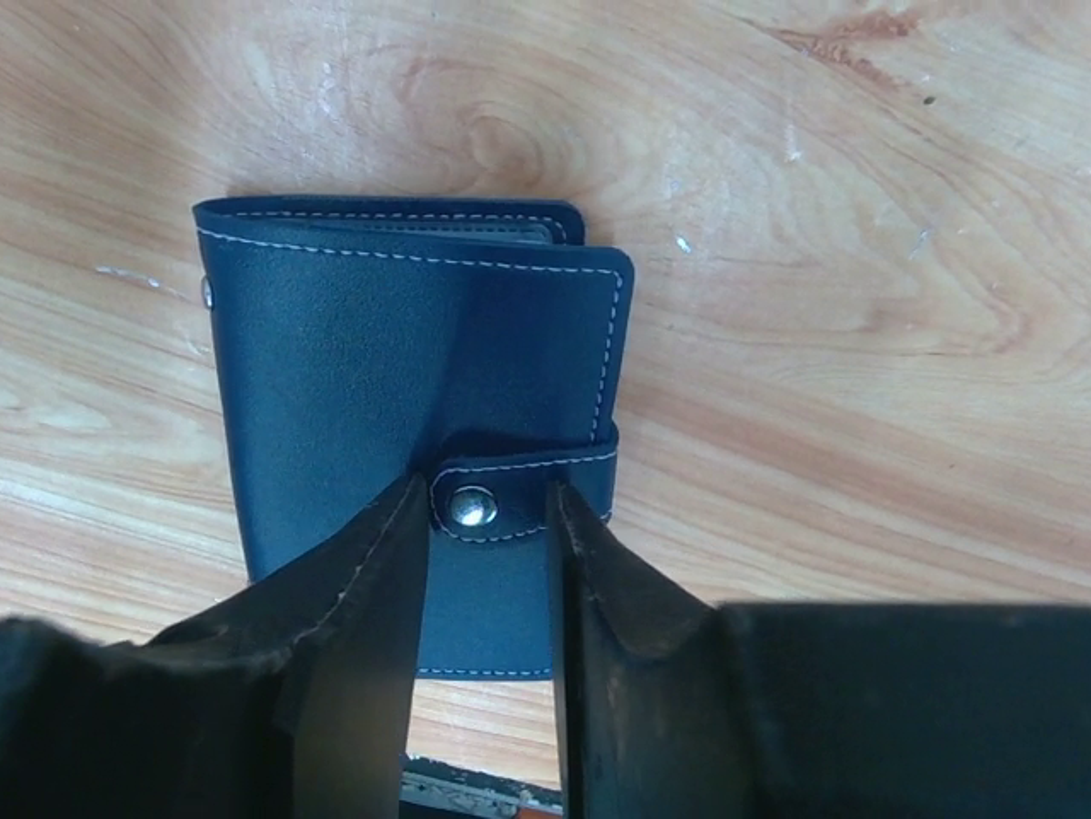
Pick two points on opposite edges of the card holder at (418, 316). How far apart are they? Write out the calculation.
Real span ~ 7.9 cm
Edges: (227, 434), (615, 441)
Apparent span = sqrt((615 - 227)**2 + (441 - 434)**2) = 388 px
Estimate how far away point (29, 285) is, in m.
0.149
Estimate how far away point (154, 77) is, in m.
0.131
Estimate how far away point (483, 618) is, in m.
0.162
